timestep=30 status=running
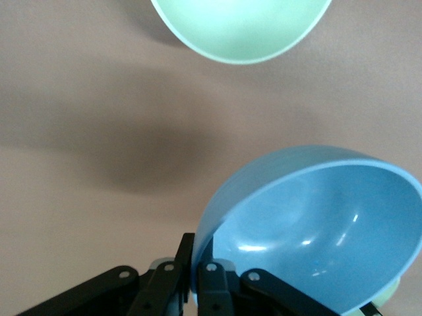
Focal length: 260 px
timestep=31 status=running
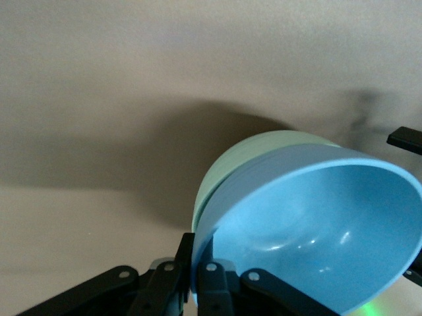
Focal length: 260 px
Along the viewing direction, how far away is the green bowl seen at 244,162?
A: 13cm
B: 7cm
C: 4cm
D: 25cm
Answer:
A: 13cm
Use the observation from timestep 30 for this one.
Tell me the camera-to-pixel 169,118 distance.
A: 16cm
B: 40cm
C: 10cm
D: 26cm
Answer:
D: 26cm
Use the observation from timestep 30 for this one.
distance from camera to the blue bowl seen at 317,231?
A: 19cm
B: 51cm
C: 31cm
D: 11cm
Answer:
A: 19cm
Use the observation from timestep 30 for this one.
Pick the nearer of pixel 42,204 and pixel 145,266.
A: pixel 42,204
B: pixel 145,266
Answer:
A: pixel 42,204
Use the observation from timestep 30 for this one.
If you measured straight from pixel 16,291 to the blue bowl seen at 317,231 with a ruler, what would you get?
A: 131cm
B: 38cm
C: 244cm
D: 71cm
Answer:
B: 38cm
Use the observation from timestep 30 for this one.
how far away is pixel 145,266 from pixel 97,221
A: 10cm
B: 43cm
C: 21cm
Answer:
A: 10cm
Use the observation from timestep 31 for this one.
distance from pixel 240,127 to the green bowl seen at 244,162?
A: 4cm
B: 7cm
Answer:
B: 7cm
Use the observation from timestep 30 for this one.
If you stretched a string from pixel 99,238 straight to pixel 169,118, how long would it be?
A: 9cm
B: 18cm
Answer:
B: 18cm
